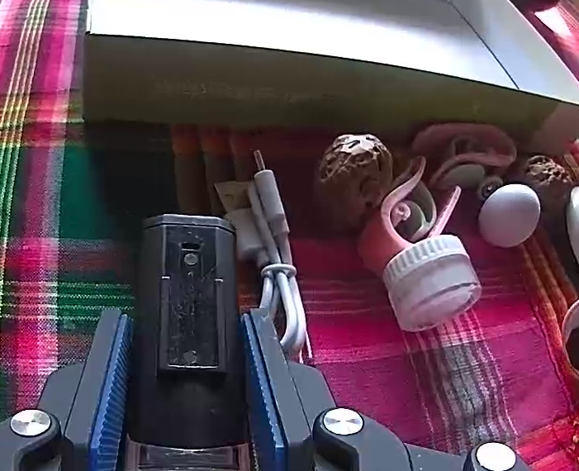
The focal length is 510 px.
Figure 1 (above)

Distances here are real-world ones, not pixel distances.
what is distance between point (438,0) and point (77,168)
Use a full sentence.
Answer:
The distance of point (438,0) from point (77,168) is about 10.8 inches.
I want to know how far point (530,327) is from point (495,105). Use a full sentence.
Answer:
A straight line from point (530,327) to point (495,105) would be 3.6 inches long.
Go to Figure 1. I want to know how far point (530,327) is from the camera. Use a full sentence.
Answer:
In camera coordinates, point (530,327) has a depth of 6.8 inches.
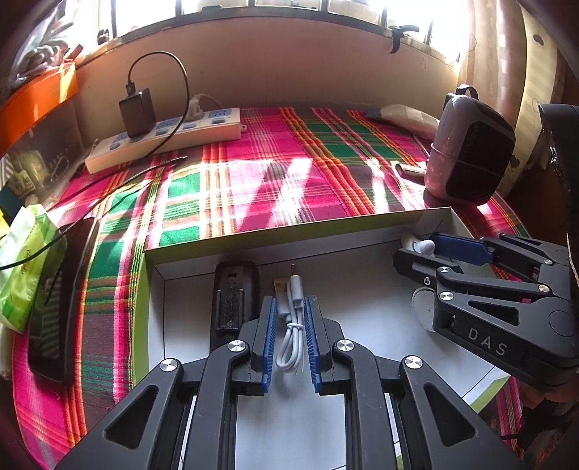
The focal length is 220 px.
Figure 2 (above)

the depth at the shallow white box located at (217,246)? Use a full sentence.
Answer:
The shallow white box located at (217,246) sits 5.0 inches from the camera.
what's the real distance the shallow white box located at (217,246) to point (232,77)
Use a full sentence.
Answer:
Point (232,77) lies at a distance from the shallow white box located at (217,246) of about 14.9 inches.
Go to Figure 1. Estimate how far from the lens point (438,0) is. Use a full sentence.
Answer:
From the lens, point (438,0) is about 12.3 inches away.
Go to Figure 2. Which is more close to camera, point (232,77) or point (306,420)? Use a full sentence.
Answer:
Measured from the camera, the closer of point (232,77) and point (306,420) is point (306,420).
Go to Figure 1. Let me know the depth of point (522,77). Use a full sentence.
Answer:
The camera sees point (522,77) at a depth of 10.6 inches.
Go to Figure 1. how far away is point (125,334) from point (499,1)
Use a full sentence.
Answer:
The direct distance between point (499,1) and point (125,334) works out to 11.5 inches.
